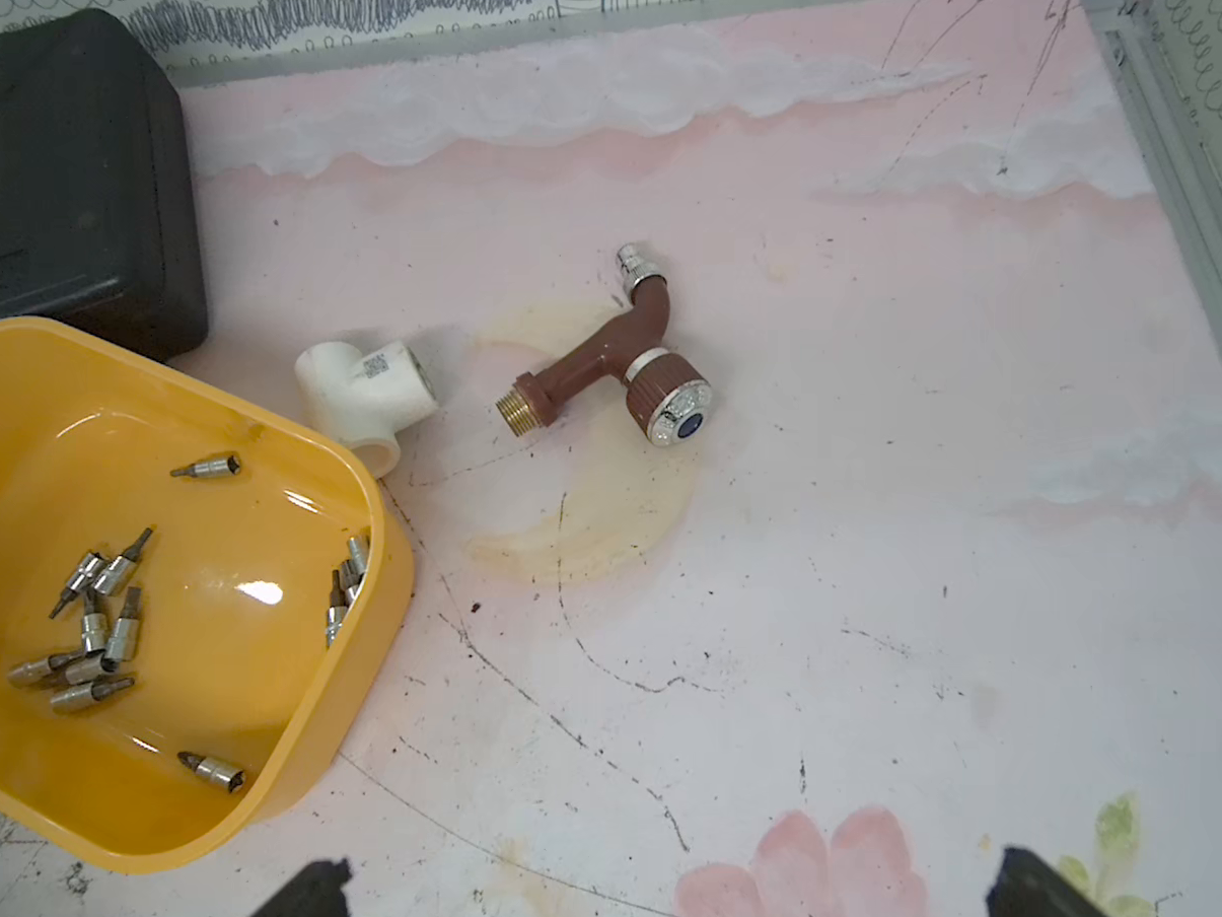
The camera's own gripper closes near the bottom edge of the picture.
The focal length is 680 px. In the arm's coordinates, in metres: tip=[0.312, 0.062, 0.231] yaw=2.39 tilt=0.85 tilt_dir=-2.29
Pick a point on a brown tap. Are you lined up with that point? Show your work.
Brown tap: at (626, 353)
Spot straight below the gripper: (683, 827)
Gap right in the image ~ -0.027 m
Gap up in the image ~ 0.202 m
Image right, in the arm's axes = (cos(yaw), sin(yaw)) = (cos(2.39), sin(2.39)) = (-0.731, 0.683)
Image up, in the arm's axes = (-sin(yaw), cos(yaw)) = (-0.683, -0.731)
Move = gap right * image right + gap up * image up = -0.027 * (-0.731, 0.683) + 0.202 * (-0.683, -0.731) = (-0.118, -0.166) m
Goal = tip + move = (0.312, 0.062) + (-0.118, -0.166) = (0.194, -0.104) m
Length of the move = sqrt((-0.118)**2 + (-0.166)**2) = 0.204 m
Lined up (within 0.02 m)? 0.204 >= 0.02, so no
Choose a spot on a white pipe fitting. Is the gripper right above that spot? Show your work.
White pipe fitting: at (369, 396)
Spot straight below the gripper: (683, 827)
Gap right in the image ~ -0.149 m
Gap up in the image ~ 0.176 m
Image right, in the arm's axes = (cos(yaw), sin(yaw)) = (cos(2.39), sin(2.39)) = (-0.731, 0.683)
Image up, in the arm's axes = (-sin(yaw), cos(yaw)) = (-0.683, -0.731)
Move = gap right * image right + gap up * image up = -0.149 * (-0.731, 0.683) + 0.176 * (-0.683, -0.731) = (-0.011, -0.230) m
Goal = tip + move = (0.312, 0.062) + (-0.011, -0.230) = (0.301, -0.168) m
Length of the move = sqrt((-0.011)**2 + (-0.230)**2) = 0.230 m
Lined up (within 0.02 m)? 0.230 >= 0.02, so no
